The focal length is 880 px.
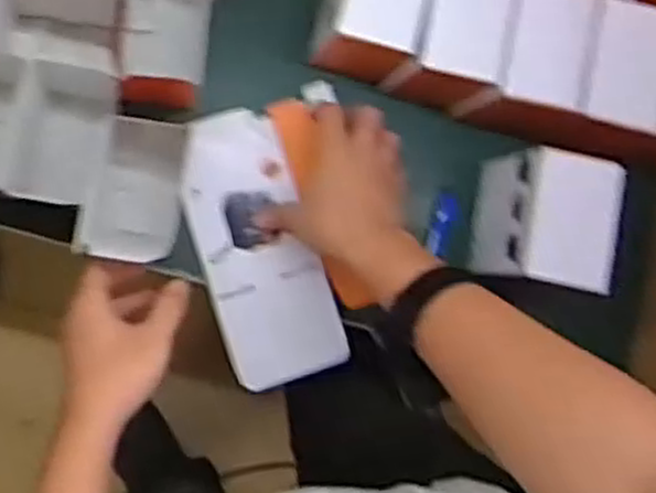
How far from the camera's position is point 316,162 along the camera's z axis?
0.718 metres

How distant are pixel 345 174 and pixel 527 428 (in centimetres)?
23.3

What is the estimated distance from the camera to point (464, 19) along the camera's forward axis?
68.7cm

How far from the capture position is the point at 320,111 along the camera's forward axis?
748 mm

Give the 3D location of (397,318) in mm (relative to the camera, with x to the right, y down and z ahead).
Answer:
(44, 46, 624)

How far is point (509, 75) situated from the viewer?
700mm

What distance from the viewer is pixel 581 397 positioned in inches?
21.54

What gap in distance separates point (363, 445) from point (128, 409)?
437mm

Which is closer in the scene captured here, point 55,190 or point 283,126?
point 55,190

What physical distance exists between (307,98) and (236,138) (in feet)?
0.253

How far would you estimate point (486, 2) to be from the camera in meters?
0.690

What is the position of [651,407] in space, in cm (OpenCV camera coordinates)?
(16.9, 8.3, 52.8)

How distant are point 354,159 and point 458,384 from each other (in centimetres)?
19.6

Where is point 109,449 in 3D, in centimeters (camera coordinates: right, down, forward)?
(-13.8, 12.7, 55.8)

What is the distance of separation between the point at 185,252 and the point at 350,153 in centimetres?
16.5

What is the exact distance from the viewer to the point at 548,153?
696 millimetres

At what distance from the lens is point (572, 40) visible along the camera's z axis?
70.3 cm

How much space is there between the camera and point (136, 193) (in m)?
0.691

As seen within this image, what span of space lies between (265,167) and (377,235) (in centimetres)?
14.4

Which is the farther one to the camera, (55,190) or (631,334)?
(631,334)
